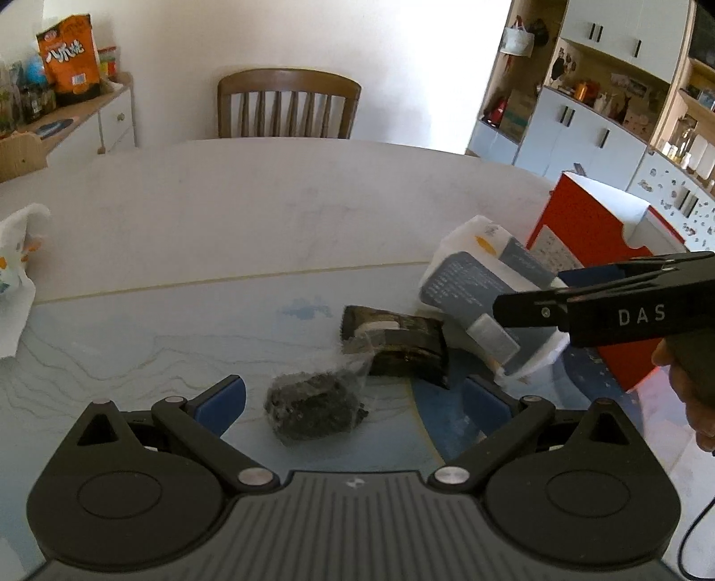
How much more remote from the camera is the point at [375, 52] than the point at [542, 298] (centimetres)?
about 74.7 centimeters
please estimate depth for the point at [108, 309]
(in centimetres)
about 19.7 centimeters
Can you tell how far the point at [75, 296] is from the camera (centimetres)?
about 19.6 centimeters
